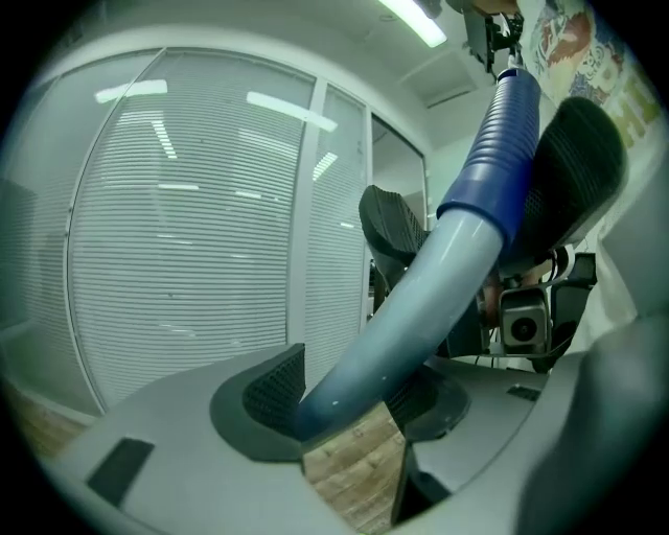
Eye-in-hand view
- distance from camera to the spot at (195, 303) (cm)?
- around 53.4 cm
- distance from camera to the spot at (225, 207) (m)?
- around 0.593 m
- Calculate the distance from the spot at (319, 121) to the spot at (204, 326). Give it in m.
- around 1.325 m
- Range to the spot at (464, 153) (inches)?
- around 46.1 in
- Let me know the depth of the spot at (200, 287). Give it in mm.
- around 546 mm
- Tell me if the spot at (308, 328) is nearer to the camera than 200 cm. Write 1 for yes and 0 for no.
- 1
